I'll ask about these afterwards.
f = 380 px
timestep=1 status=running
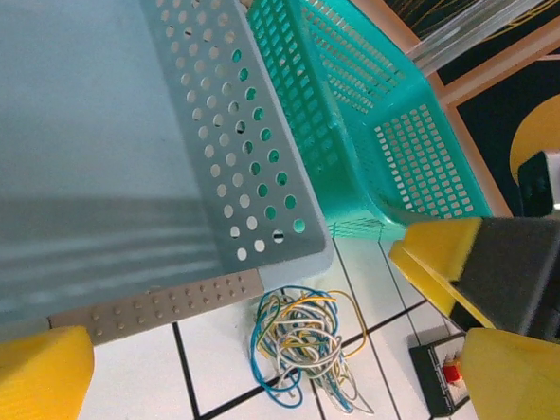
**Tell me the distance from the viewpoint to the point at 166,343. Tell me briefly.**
Roughly 7.9 inches from the viewpoint.

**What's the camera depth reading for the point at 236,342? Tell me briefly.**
Around 9.3 inches.

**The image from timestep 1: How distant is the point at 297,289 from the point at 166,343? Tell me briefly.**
Best guess: 4.9 inches.

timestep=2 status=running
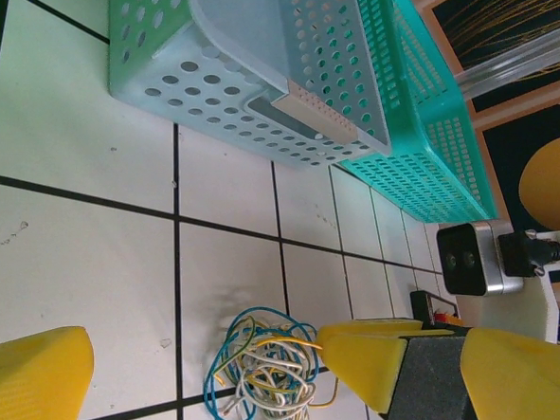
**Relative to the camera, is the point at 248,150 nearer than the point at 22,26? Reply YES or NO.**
NO

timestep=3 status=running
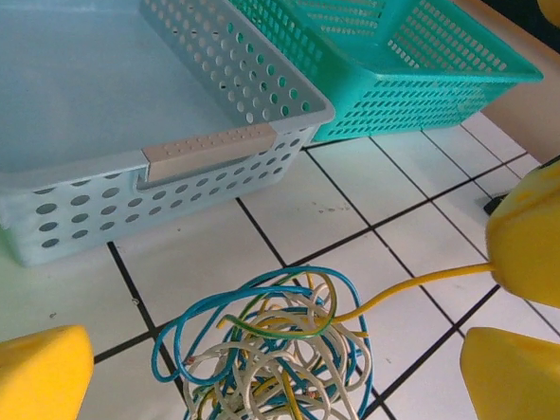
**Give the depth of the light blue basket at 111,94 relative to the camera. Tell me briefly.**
It's 12.0 inches away.

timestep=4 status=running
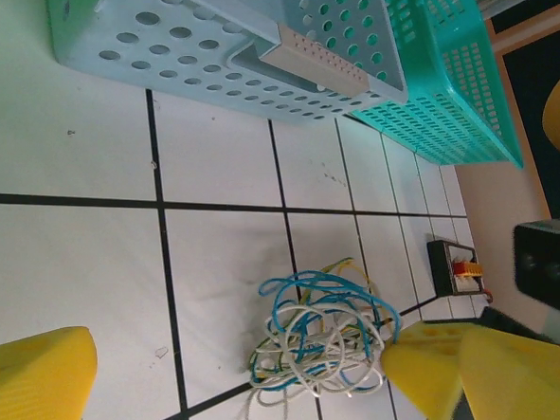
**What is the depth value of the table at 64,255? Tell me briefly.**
About 5.8 inches from the camera.

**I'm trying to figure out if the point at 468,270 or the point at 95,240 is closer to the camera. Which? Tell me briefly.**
Going with the point at 95,240.

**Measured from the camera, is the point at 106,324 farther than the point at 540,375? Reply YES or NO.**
YES

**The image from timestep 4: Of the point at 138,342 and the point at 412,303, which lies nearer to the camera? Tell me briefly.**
Closer: the point at 138,342

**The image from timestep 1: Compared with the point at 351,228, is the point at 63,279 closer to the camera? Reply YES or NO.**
YES

